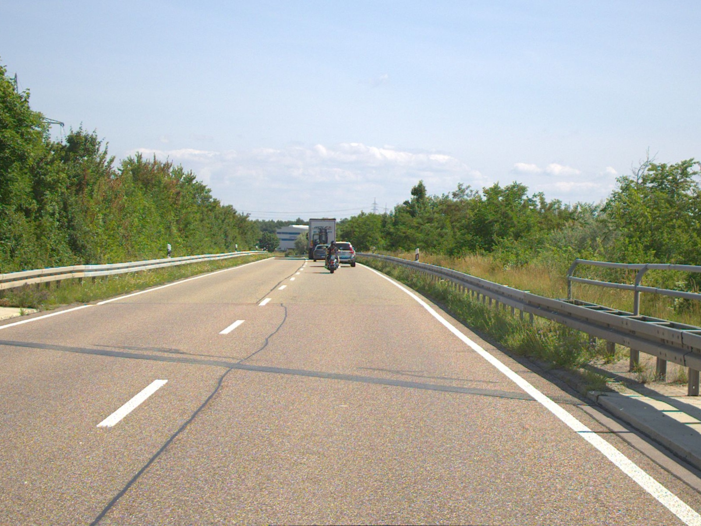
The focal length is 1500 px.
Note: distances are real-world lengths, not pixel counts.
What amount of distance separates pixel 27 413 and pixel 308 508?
5.43m

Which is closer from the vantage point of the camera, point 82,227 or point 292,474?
point 292,474

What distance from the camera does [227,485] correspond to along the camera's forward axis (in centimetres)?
932

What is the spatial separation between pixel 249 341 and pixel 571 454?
40.8 feet

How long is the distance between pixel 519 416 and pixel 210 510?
5336 millimetres

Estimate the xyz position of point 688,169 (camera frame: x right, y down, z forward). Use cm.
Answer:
(1240, -341, 5494)

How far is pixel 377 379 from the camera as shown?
16.8m

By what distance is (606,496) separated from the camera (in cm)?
912

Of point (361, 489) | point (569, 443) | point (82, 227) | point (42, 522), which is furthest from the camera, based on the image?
point (82, 227)

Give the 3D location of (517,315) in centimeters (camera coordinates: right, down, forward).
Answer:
(297, 94, 2670)

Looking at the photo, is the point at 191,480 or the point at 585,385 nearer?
the point at 191,480

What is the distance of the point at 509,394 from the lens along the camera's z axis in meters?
15.4

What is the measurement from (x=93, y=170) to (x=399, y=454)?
1953 inches

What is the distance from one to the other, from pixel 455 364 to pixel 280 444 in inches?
314

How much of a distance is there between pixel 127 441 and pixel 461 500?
3.43m

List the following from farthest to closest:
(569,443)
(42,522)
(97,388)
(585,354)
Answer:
(585,354)
(97,388)
(569,443)
(42,522)

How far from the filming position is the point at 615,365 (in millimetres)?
17754

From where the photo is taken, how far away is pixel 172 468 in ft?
33.0

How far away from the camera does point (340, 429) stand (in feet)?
40.0

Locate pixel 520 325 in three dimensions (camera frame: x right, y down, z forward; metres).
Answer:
(2.73, 1.00, 24.14)

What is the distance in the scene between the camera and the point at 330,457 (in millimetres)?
10451

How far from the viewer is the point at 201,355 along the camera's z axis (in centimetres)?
2007

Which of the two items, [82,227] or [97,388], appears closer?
[97,388]
